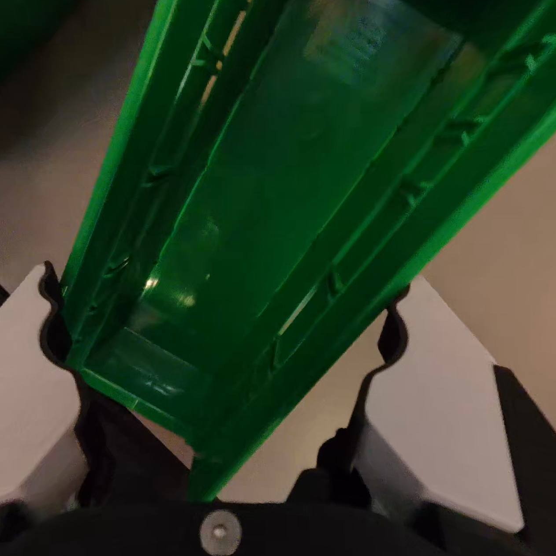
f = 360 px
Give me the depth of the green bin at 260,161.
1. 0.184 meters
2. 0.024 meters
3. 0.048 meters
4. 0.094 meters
1.
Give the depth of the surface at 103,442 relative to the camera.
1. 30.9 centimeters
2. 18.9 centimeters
1.
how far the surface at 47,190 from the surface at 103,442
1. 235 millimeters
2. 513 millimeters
1.
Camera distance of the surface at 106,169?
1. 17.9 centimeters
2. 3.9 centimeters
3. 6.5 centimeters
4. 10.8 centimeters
4.
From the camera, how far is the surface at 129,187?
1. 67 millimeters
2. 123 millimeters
2.
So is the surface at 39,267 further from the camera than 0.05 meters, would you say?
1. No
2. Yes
2.
